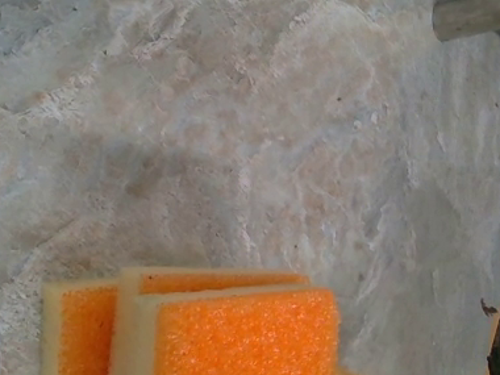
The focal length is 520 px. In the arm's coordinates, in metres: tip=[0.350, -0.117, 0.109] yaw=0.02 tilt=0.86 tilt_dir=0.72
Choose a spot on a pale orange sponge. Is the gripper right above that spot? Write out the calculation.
Pale orange sponge: at (140, 280)
Spot straight below the gripper: (41, 265)
Gap right in the picture ≈ 0.016 m
Gap up in the picture ≈ -0.002 m
Picture right, in the arm's axes = (cos(yaw), sin(yaw)) = (cos(0.02), sin(0.02)) = (1.000, 0.020)
Picture up, in the arm's axes = (-sin(yaw), cos(yaw)) = (-0.020, 1.000)
Move = gap right * picture right + gap up * picture up = 0.016 * (1.000, 0.020) + (-0.002) * (-0.020, 1.000) = (0.016, -0.002) m
Target = tip + move = (0.350, -0.117) + (0.016, -0.002) = (0.366, -0.119) m
Length of the move = sqrt(0.016^2 + (-0.002)^2) = 0.016 m
Lined up (within 0.02 m)? 0.016 < 0.02, so yes
